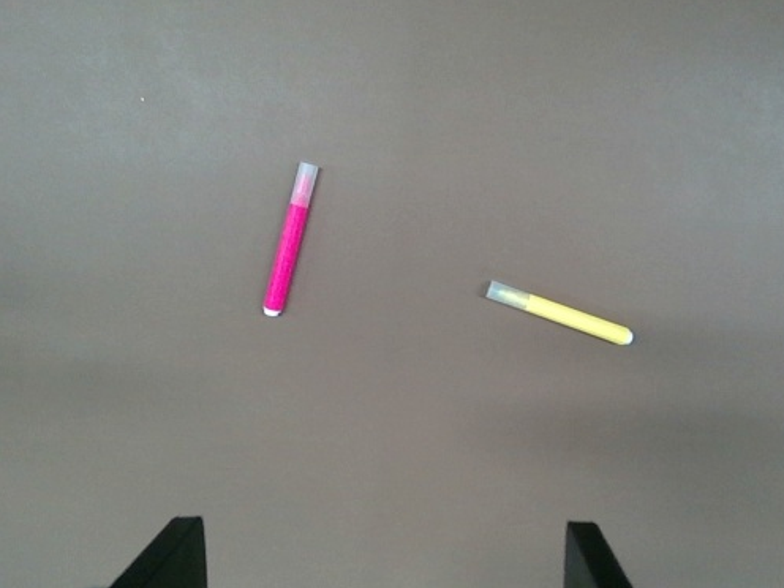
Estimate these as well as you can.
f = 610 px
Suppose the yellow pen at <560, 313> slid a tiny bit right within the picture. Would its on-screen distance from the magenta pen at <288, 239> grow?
yes
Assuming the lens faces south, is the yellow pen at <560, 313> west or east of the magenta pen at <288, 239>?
west
